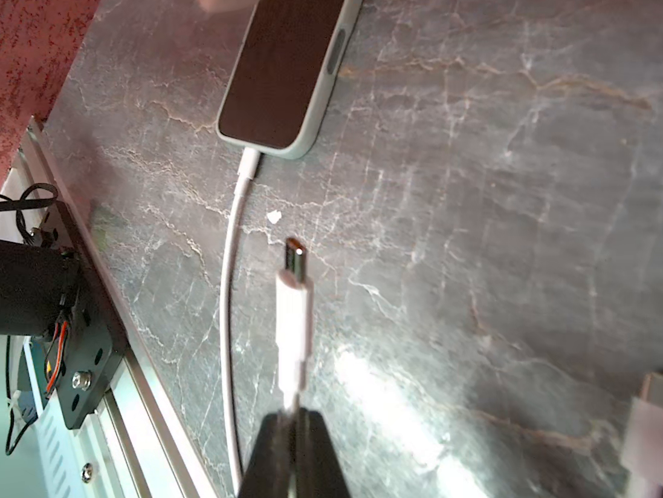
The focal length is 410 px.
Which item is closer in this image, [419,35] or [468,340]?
[468,340]

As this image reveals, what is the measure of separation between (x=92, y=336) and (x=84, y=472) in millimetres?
76

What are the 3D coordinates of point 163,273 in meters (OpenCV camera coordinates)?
(-0.107, 0.014, 0.251)

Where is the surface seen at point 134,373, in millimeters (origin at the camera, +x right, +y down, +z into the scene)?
(-123, 71, 249)

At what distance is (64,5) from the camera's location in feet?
1.480

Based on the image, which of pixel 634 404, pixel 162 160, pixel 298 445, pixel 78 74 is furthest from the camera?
pixel 78 74

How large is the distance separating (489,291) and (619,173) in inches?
1.95

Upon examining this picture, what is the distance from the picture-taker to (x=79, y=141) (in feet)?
1.235

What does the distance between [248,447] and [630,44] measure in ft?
0.659

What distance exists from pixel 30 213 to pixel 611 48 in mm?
459

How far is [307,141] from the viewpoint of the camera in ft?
0.644

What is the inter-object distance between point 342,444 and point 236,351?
0.223ft

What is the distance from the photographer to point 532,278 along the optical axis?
13.8 cm

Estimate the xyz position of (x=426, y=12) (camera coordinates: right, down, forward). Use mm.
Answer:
(41, -96, 173)

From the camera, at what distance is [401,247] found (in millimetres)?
162

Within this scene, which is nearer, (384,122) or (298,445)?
(298,445)

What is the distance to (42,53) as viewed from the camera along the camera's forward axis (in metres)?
0.461

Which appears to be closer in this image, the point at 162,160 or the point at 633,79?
the point at 633,79

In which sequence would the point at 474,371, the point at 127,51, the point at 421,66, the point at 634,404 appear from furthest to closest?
1. the point at 127,51
2. the point at 421,66
3. the point at 474,371
4. the point at 634,404

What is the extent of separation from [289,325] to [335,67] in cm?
14.6

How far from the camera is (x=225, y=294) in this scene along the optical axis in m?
0.212

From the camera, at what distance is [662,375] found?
0.118 m

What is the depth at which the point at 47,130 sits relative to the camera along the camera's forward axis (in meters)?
0.440
